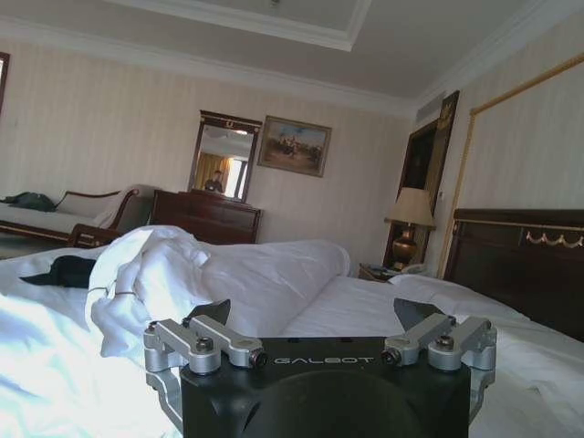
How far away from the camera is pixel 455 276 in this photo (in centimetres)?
249.3

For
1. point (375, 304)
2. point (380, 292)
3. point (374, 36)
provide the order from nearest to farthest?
1. point (375, 304)
2. point (380, 292)
3. point (374, 36)

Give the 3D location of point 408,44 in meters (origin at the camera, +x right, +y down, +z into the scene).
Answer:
(0.959, -1.510, 3.010)

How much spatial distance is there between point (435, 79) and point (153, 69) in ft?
10.364

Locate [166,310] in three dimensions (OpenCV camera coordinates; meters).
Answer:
(-0.260, 0.177, 0.730)

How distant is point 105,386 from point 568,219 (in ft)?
6.013

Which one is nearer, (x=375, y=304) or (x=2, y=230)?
(x=375, y=304)

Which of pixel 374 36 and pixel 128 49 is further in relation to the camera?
pixel 128 49

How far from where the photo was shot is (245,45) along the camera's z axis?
3.616 metres

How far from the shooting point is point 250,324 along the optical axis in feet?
2.904

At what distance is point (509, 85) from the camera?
235.5 cm

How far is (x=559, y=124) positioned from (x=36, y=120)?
502.7 centimetres

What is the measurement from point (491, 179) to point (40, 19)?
4.820 meters

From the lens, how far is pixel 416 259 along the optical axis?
3252 millimetres

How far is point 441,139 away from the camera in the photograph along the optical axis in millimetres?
3281

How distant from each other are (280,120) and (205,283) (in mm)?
3562

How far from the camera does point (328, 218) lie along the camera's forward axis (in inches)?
170.86

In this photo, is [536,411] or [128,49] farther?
[128,49]

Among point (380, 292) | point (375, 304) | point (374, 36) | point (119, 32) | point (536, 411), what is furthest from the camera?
point (119, 32)

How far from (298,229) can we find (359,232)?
2.428 feet

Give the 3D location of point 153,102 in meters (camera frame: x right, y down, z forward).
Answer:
(-1.660, -1.430, 4.228)

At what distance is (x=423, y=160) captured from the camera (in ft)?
13.266

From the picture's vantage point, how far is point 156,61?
4.209m
